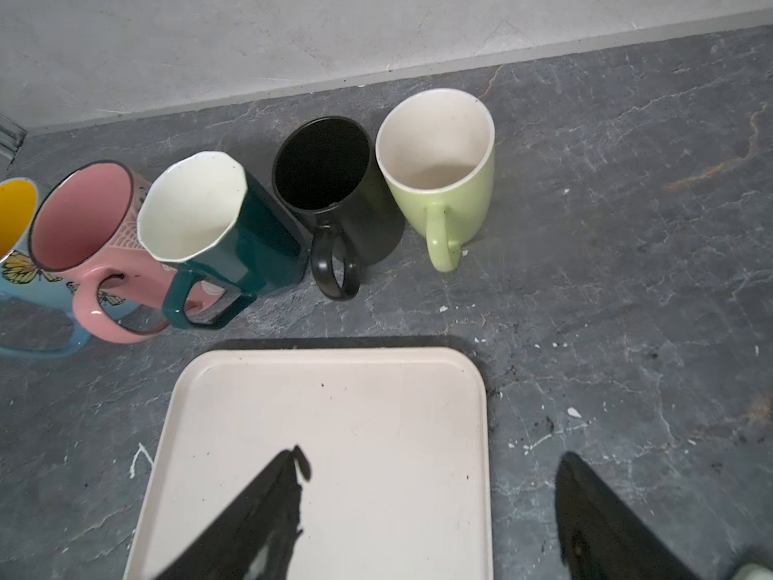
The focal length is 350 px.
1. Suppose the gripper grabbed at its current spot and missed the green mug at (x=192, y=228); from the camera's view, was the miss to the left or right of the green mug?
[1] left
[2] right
2
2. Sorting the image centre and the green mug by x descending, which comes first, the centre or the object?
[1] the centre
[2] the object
1
